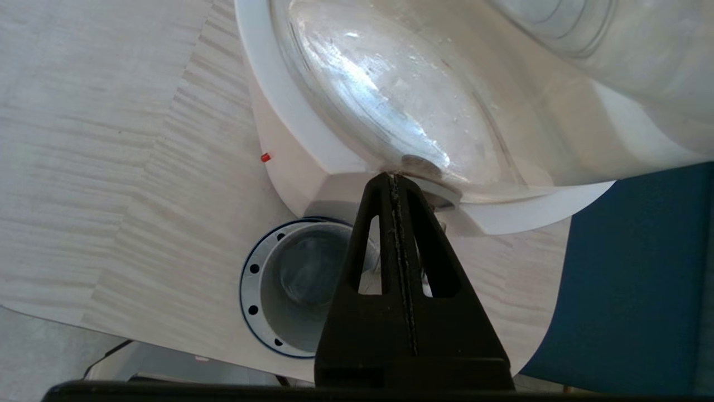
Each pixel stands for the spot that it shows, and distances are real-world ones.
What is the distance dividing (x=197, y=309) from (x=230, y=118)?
189mm

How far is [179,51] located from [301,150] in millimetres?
308

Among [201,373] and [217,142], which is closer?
[217,142]

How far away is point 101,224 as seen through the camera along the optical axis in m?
0.332

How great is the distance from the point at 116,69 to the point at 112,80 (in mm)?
12

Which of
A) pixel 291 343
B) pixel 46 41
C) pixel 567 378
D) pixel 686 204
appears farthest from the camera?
pixel 686 204

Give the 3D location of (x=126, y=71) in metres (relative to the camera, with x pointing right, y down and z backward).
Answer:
(-0.227, -0.127, -0.354)

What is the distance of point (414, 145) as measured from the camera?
5.23 inches

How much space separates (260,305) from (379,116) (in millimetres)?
228

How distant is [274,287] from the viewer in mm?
313

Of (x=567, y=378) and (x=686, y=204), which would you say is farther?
(x=686, y=204)

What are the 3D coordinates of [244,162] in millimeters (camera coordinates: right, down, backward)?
(-114, -39, -364)

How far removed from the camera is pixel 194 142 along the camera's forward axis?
35.8 centimetres

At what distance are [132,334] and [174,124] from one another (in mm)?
199

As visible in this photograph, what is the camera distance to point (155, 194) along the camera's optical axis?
0.344m

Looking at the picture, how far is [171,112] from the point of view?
1.172ft

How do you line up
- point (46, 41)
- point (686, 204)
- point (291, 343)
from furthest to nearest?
point (686, 204) > point (46, 41) > point (291, 343)

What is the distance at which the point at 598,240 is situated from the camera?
79.2 centimetres

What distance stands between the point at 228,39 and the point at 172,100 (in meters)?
0.086

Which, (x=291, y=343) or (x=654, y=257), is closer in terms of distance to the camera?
(x=291, y=343)

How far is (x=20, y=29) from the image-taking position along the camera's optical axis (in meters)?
0.340

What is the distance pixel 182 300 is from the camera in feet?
1.108

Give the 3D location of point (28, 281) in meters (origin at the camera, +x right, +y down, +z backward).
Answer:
(-0.288, 0.070, -0.315)
